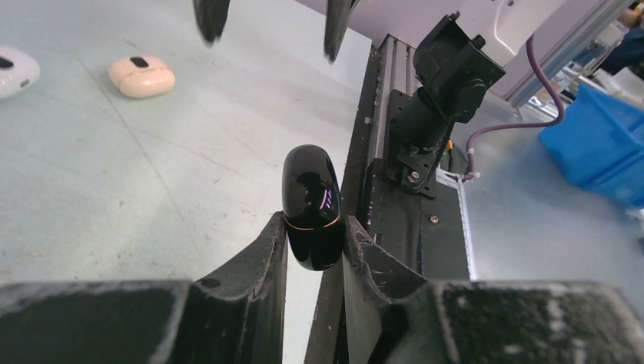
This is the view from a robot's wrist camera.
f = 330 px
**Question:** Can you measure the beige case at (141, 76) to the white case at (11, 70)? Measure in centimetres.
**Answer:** 8.9 cm or so.

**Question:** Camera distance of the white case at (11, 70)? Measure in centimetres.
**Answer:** It's roughly 25.9 cm from the lens.

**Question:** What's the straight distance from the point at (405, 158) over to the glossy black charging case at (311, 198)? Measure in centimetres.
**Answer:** Approximately 29.1 cm.

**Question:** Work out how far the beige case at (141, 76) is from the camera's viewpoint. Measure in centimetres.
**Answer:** The depth is 30.7 cm.

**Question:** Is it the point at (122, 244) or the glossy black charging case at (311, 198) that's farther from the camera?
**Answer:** I think the point at (122, 244).

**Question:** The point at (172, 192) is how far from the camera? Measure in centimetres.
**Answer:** It's 27.2 cm away.

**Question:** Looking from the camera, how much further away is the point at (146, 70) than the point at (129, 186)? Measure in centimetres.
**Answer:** I'd say 5.2 cm.

